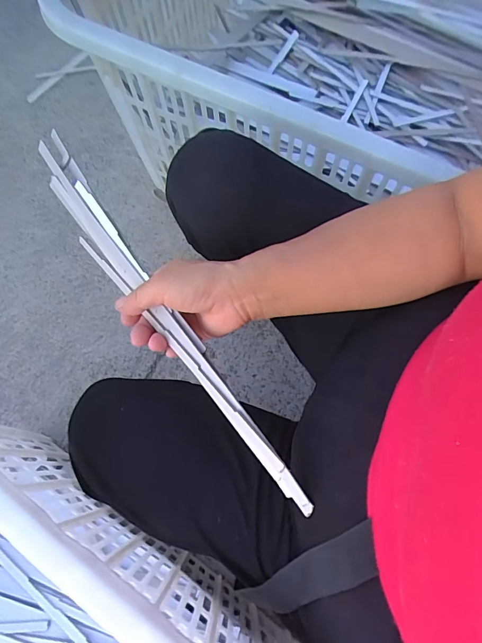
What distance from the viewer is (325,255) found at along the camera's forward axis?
30.9 centimetres

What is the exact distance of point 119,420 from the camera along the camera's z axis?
1.335ft

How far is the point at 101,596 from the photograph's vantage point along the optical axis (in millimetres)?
298

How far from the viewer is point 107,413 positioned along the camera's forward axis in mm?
412

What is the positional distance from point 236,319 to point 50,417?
0.555 m

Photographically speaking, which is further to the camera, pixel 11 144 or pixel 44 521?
pixel 11 144

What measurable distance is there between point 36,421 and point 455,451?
0.731 metres

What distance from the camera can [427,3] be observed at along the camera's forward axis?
2.180 ft

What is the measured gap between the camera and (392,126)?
2.140 ft

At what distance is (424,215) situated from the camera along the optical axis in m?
0.304

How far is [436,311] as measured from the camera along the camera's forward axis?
315 mm

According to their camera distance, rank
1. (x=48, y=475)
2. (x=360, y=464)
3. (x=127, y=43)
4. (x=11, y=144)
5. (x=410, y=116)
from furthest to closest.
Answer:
1. (x=11, y=144)
2. (x=410, y=116)
3. (x=48, y=475)
4. (x=127, y=43)
5. (x=360, y=464)

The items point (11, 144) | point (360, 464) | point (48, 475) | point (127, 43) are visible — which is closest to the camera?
point (360, 464)

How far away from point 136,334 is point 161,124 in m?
0.399

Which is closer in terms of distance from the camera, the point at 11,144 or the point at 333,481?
the point at 333,481

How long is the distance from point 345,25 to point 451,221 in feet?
1.749

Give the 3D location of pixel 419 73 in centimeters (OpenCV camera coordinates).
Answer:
(29.5, -40.8, 65.6)

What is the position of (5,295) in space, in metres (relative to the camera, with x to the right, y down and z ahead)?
(-0.463, -0.050, 0.782)

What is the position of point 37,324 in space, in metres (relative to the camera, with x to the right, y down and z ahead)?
(-0.395, 0.007, 0.772)

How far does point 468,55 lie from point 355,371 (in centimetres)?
67.0

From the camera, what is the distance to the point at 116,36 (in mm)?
445

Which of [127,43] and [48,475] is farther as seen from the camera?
[48,475]

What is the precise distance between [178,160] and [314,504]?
1.042ft
